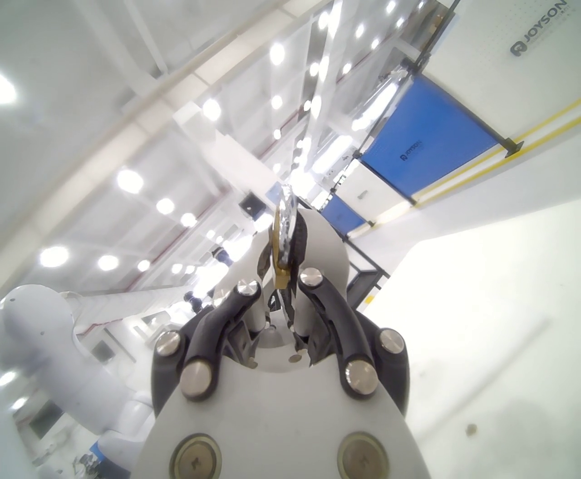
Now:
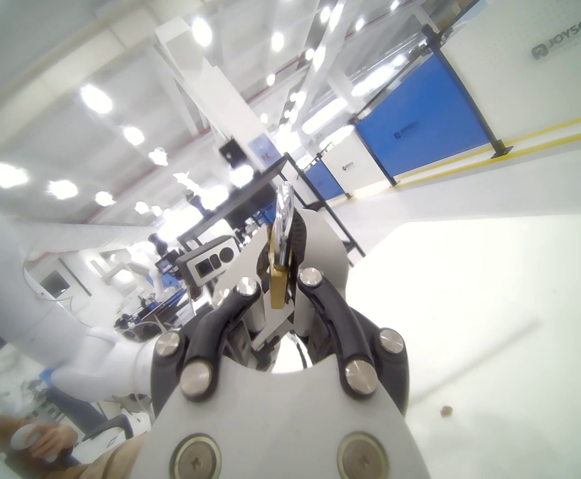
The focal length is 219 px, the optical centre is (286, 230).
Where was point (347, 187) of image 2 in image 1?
[366, 215]
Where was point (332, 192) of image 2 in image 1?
[352, 224]
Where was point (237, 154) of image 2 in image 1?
[256, 205]
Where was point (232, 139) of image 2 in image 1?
[250, 192]
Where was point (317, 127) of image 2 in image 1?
[327, 165]
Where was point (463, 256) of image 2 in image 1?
[473, 265]
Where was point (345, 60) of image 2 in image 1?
[339, 102]
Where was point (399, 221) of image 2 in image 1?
[427, 239]
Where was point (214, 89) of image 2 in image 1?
[228, 153]
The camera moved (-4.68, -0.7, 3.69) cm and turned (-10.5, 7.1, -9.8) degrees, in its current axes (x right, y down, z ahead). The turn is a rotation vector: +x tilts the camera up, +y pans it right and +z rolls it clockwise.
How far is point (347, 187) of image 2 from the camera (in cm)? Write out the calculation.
Same point in image 1: (366, 215)
Lens distortion: small
Corrected for the turn = (366, 215) rotated by (10.5, -7.1, 9.8) degrees = (343, 187)
Disparity in x = 343 − 347 = -4 px, too small to triangulate
Estimated depth ≈ 406.3 cm
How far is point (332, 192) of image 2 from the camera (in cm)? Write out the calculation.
Same point in image 1: (352, 224)
Lens distortion: small
Corrected for the turn = (352, 224) rotated by (10.5, -7.1, 9.8) degrees = (328, 193)
Disparity in x = 328 − 332 = -4 px, too small to triangulate
Estimated depth ≈ 451.2 cm
